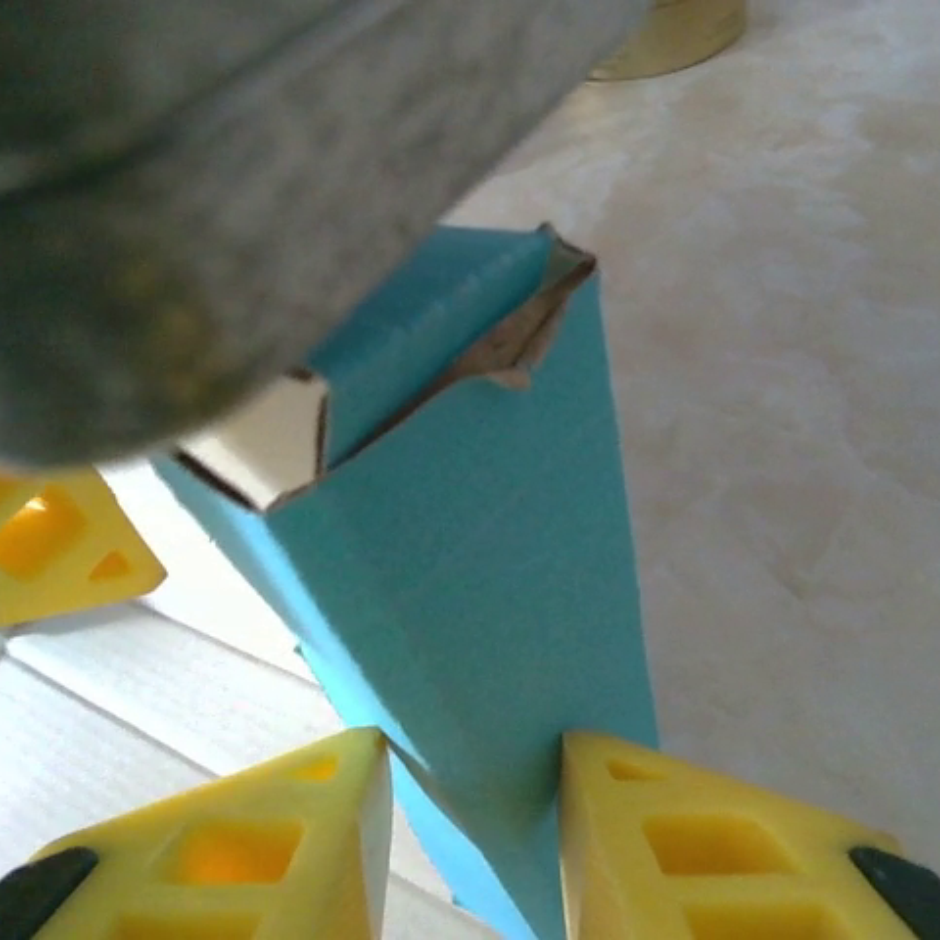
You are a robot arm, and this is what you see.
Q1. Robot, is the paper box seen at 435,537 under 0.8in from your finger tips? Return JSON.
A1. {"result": false}

